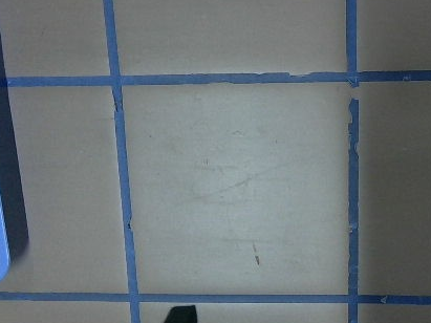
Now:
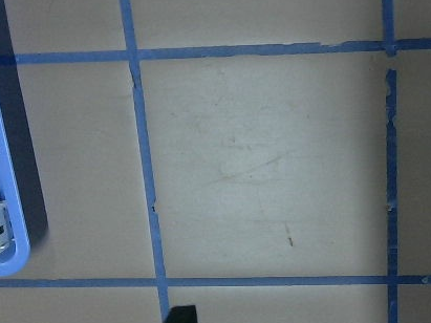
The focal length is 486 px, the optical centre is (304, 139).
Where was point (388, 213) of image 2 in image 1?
[349, 234]
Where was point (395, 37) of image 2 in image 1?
[358, 69]
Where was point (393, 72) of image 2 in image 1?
[356, 102]
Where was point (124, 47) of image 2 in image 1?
[108, 73]
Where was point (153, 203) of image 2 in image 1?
[129, 221]
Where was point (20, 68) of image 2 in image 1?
[11, 91]
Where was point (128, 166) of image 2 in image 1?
[107, 184]
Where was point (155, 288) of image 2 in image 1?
[128, 304]
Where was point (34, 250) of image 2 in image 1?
[13, 263]
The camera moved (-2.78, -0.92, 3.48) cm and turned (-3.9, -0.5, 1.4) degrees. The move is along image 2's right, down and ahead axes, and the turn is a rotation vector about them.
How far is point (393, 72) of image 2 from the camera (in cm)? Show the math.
Match in image 1: (356, 102)
Lens distortion: small
Without the rotation = (356, 102) rotated by (3.9, 0.5, -1.4) degrees = (359, 67)
Disparity in x = 359 - 393 = -34 px
Pixels from centre = 359 - 304 = 55 px
Depth = (focal length × move right - pixels from centre × move ahead) / disparity = (486 × (-2.78) - 55 × 3.48) / (-34) = (-1351.08 - 191.4) / (-34) = -1542.48 / (-34) = 45.4 cm
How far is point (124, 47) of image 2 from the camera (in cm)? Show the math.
Match in image 1: (108, 73)
Lens distortion: small
Without the rotation = (108, 73) rotated by (3.9, 0.5, -1.4) degrees = (109, 44)
Disparity in x = 109 - 124 = -15 px
Pixels from centre = 109 - 304 = -195 px
Depth = (focal length × move right - pixels from centre × move ahead) / disparity = (486 × (-2.78) - (-195) × 3.48) / (-15) = (-1351.08 - (-678.6)) / (-15) = -672.48 / (-15) = 44.8 cm
